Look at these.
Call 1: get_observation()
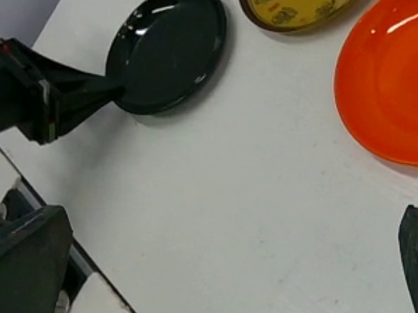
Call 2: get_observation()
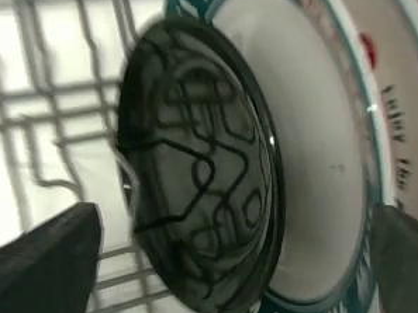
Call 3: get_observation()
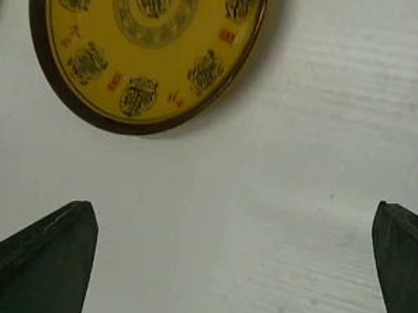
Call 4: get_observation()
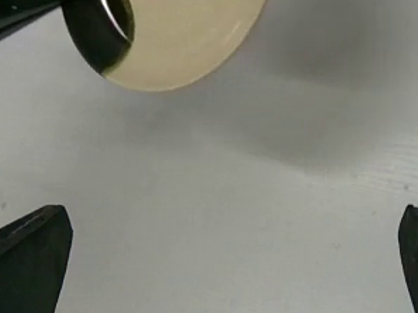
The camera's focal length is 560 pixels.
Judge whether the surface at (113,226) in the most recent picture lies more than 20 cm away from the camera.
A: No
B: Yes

B

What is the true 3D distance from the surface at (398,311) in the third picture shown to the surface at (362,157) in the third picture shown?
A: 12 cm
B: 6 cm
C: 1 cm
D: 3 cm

A

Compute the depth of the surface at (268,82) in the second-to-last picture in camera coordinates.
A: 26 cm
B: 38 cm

A

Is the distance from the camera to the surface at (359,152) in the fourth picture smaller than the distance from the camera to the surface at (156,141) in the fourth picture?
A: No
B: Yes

B

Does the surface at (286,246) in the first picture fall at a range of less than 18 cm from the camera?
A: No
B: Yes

A

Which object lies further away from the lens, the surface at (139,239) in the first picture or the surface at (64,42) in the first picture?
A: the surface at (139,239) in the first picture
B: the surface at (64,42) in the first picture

B

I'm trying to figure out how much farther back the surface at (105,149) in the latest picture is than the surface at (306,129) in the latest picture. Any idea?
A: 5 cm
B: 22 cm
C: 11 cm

C

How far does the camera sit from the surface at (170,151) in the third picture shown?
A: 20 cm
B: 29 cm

B

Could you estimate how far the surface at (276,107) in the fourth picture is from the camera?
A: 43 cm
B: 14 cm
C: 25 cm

A

